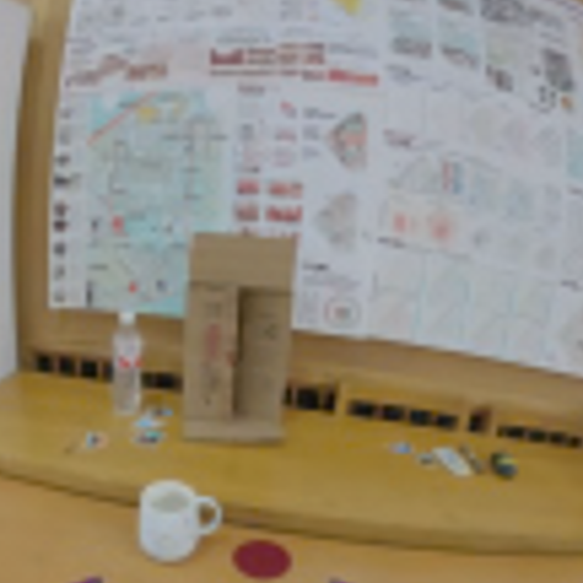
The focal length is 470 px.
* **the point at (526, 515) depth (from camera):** 0.755 metres
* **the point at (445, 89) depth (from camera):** 1.070 metres
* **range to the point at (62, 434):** 0.841 metres
